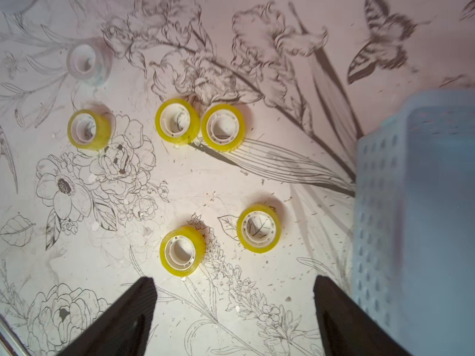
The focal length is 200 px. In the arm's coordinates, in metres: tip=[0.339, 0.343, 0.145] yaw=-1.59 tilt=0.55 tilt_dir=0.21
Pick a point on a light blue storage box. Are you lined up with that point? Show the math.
Light blue storage box: pixel (438, 254)
Where the gripper would land: (250, 235)
Offset right in the image: about 0.188 m
Offset up in the image: about -0.013 m
Image right, in the arm's axes = (cos(yaw), sin(yaw)) = (cos(-1.59), sin(-1.59)) = (-0.019, -1.000)
Image up, in the arm's axes = (-sin(yaw), cos(yaw)) = (1.000, -0.019)
Move = offset right * image right + offset up * image up = 0.188 * (-0.019, -1.000) + (-0.013) * (1.000, -0.019) = (-0.017, -0.188) m
New position = tip + move = (0.339, 0.343) + (-0.017, -0.188) = (0.322, 0.155) m
Length of the move = sqrt((-0.017)^2 + (-0.188)^2) = 0.189 m
Lined up (within 0.02 m)? 0.189 >= 0.02, so no
